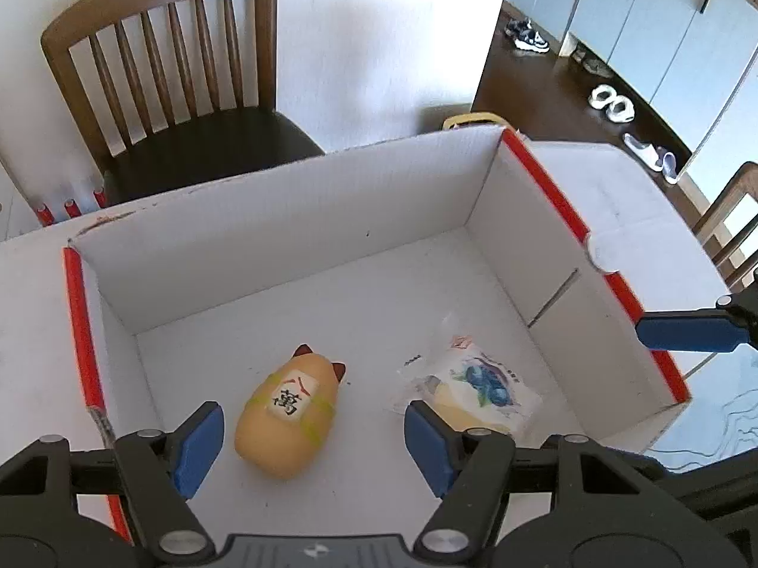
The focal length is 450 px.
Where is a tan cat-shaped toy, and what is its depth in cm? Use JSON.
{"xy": [284, 424], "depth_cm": 22.3}
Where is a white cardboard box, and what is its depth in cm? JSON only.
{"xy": [350, 252], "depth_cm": 31.5}
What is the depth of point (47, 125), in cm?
82.4
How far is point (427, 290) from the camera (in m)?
0.318
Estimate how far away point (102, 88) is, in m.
0.720
